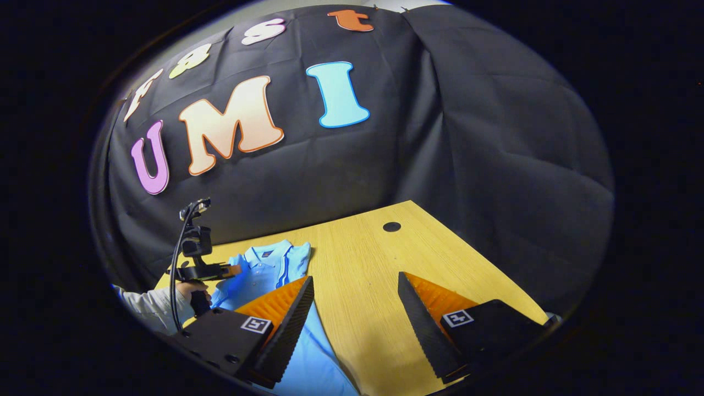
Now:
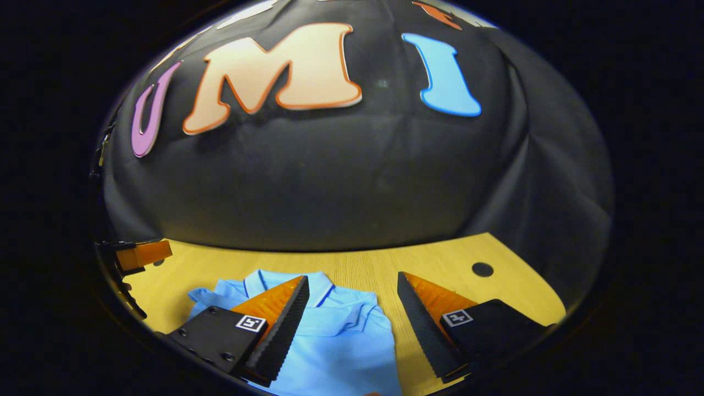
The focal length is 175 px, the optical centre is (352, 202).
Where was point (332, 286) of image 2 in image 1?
[291, 246]
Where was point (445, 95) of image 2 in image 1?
[339, 113]
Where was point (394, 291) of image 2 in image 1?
[325, 243]
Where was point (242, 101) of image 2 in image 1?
[221, 152]
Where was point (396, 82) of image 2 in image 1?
[303, 116]
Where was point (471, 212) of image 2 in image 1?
[386, 187]
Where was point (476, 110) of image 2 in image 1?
[365, 115]
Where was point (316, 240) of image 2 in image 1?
[282, 223]
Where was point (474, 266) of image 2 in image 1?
[385, 225]
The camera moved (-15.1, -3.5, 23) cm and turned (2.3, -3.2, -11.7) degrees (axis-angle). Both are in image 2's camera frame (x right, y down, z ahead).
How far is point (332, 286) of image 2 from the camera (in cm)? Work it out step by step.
Same point in image 1: (291, 246)
Lens distortion: too large to triangulate
Estimated depth ≈ 27.0 cm
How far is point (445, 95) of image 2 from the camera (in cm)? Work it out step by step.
Same point in image 1: (339, 113)
Lens distortion: too large to triangulate
Estimated depth ≈ 26.8 cm
